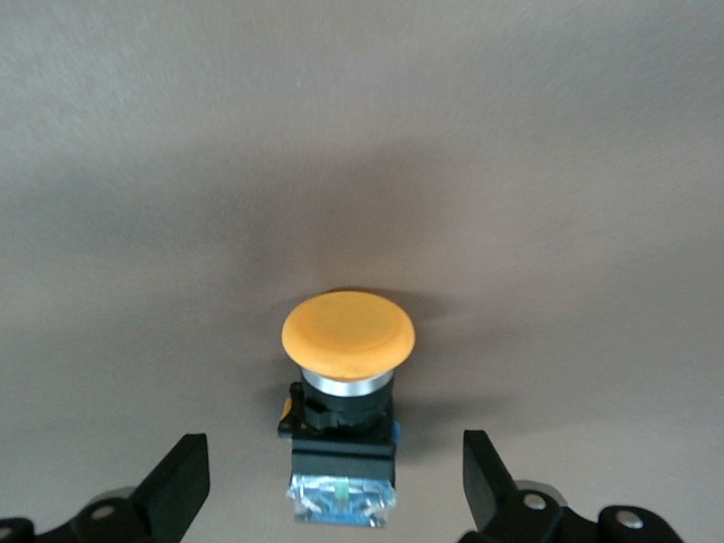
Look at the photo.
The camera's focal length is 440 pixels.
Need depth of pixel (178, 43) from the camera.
about 0.116 m

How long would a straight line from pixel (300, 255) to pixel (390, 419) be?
about 0.061 m

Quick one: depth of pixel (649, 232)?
about 0.134 m

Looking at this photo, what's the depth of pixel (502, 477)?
about 0.119 m

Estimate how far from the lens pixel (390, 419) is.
about 0.144 m

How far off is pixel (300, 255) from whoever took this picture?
about 0.140 m

